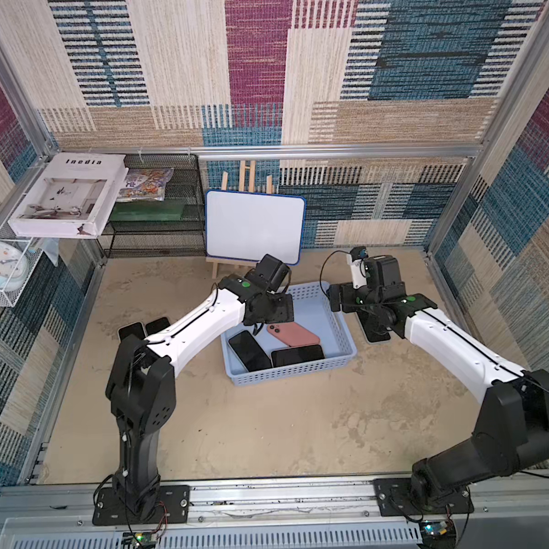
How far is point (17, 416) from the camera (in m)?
0.830
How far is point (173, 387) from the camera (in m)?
0.496
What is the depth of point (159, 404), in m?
0.488
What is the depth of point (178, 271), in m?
1.178
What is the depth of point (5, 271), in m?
0.667
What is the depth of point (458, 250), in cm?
111.9
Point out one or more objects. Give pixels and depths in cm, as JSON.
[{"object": "aluminium front rail", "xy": [504, 513], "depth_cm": 73.3}, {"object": "white round clock", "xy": [1, 266], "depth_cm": 67.7}, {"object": "pink phone", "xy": [293, 334], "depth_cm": 100.3}, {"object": "white book box", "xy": [75, 194], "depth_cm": 76.7}, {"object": "black wire rack", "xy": [172, 226], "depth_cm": 117.1}, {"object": "wooden easel", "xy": [216, 261], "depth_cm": 110.5}]
